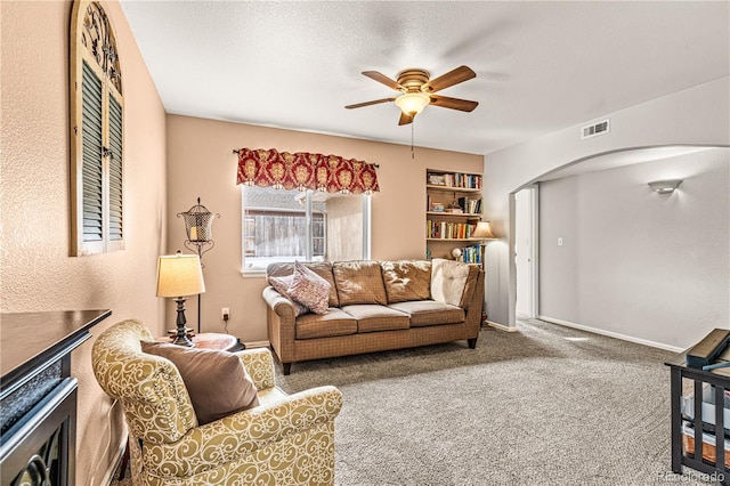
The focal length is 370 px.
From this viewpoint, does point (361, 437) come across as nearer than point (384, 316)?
Yes

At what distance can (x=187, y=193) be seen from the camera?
3.82 m

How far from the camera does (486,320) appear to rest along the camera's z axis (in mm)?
5191

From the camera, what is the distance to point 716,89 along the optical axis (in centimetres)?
283

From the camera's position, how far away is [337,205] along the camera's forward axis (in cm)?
464

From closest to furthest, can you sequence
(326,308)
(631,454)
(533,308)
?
(631,454), (326,308), (533,308)

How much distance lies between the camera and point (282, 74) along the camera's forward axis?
2.83 meters

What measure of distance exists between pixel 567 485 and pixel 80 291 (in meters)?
2.35

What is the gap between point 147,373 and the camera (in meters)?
1.08

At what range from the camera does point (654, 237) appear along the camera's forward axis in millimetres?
4309

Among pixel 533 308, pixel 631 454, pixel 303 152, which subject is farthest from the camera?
pixel 533 308

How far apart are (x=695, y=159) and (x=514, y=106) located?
2226 millimetres

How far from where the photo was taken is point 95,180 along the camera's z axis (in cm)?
158

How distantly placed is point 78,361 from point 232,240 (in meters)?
2.69

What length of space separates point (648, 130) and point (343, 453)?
12.0 ft

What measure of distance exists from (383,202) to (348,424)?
2996 millimetres

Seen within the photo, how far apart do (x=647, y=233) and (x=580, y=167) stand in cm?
111

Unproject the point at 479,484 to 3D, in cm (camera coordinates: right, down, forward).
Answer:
(56, 118, 179)

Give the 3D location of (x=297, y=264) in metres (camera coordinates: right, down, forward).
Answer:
(-0.70, 0.22, 3.74)

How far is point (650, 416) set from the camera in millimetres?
2436

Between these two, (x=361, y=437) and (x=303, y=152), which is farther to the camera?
(x=303, y=152)

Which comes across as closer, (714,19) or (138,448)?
(138,448)

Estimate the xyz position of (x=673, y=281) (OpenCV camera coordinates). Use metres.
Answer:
(3.48, 0.43, 4.12)
